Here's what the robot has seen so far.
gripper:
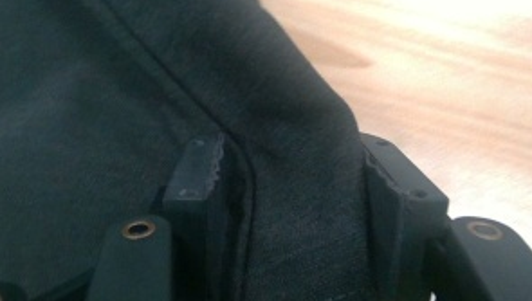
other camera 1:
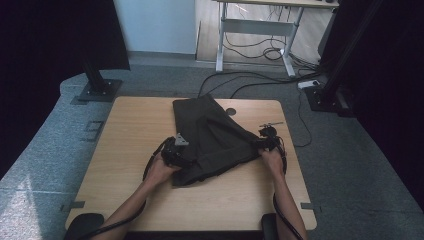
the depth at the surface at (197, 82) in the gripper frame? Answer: About 10.4 centimeters from the camera.
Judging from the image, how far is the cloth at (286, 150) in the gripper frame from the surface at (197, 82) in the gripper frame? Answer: Approximately 3.1 centimeters.
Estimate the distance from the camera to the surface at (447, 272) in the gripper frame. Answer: About 6.7 centimeters from the camera.
